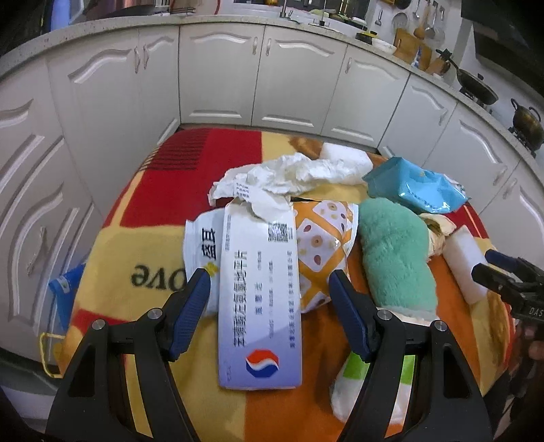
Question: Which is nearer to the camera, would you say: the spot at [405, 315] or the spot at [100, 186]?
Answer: spot at [405, 315]

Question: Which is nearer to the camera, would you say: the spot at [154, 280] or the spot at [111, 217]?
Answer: spot at [154, 280]

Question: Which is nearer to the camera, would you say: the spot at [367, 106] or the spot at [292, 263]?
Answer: spot at [292, 263]

